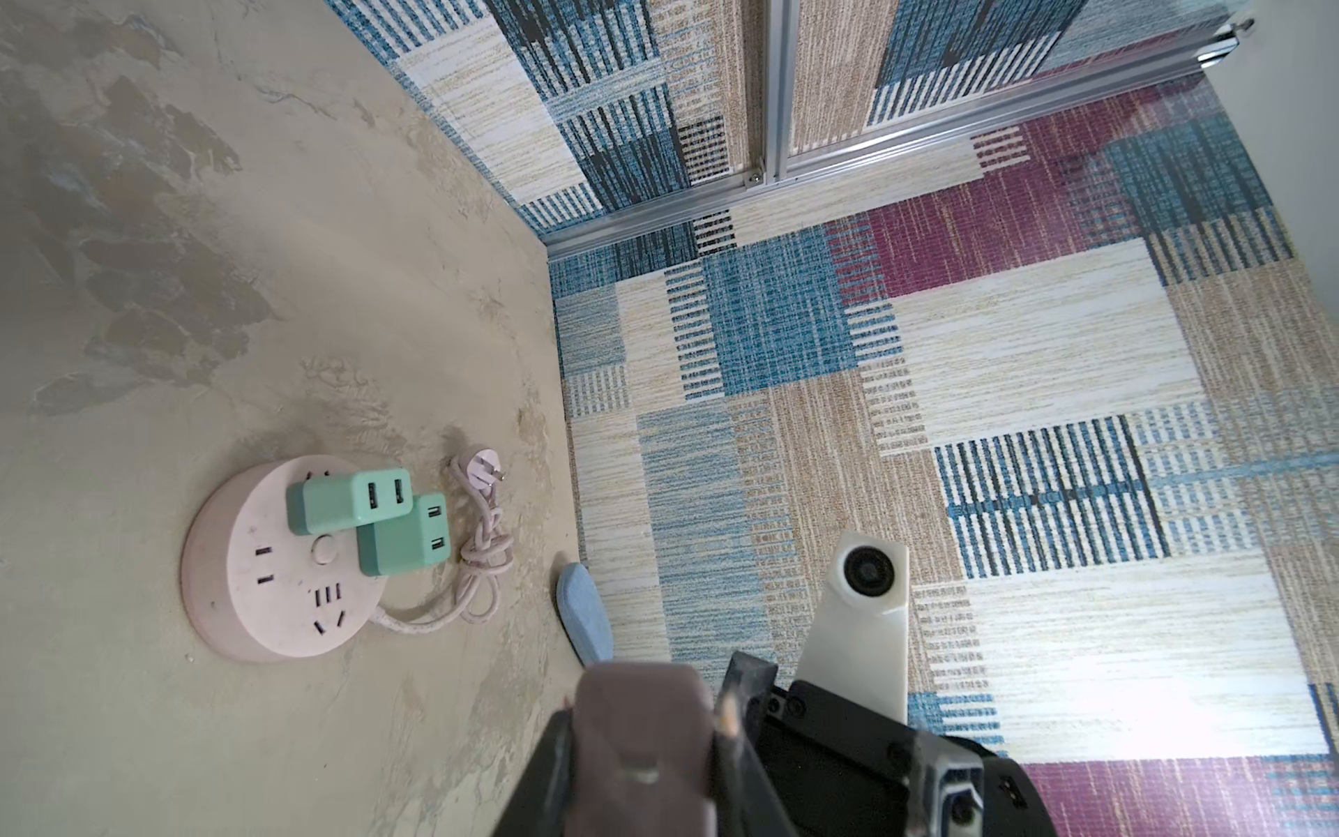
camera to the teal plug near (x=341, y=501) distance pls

9.9 in

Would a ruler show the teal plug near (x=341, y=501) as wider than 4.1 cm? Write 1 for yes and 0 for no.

0

